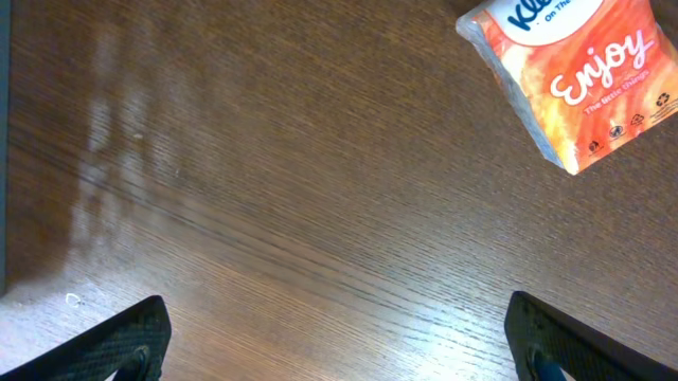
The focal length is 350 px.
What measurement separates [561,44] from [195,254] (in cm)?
20.8

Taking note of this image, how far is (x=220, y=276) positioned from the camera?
212 mm

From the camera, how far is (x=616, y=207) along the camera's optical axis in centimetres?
16.4

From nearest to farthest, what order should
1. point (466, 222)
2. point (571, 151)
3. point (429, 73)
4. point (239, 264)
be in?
point (571, 151)
point (429, 73)
point (466, 222)
point (239, 264)

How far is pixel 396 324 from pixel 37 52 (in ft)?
0.813

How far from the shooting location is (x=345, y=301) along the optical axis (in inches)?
8.09

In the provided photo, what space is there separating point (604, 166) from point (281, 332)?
0.660ft

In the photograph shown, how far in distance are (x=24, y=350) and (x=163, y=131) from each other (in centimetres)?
23.1

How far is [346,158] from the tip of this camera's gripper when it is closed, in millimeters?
94

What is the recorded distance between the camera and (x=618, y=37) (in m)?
0.113

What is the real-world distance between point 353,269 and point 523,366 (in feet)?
0.383

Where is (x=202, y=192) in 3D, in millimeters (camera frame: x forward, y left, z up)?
(194, 77, 0)

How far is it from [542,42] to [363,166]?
91mm

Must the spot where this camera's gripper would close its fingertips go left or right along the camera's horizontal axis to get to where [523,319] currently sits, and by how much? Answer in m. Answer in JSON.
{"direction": "right", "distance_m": 0.048}

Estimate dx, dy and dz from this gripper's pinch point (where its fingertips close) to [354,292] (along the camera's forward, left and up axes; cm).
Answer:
(10.7, -1.0, -2.6)

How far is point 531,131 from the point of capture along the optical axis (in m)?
0.148

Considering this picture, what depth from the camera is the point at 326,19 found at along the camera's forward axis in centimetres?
15.4

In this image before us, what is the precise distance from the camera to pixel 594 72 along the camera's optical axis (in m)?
0.117

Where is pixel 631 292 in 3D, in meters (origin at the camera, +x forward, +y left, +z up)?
(0.178, -0.153, -0.053)

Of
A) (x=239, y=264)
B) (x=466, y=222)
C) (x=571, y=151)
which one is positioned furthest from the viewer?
(x=239, y=264)

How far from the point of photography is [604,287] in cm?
17.9

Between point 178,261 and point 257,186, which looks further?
point 178,261

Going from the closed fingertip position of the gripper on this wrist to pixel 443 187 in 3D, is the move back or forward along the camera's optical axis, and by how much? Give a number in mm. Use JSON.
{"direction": "forward", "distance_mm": 78}

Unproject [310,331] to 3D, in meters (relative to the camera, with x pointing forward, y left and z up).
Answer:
(0.217, 0.018, -0.089)

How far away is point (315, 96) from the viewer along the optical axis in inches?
6.55

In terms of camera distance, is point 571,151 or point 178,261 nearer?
point 571,151
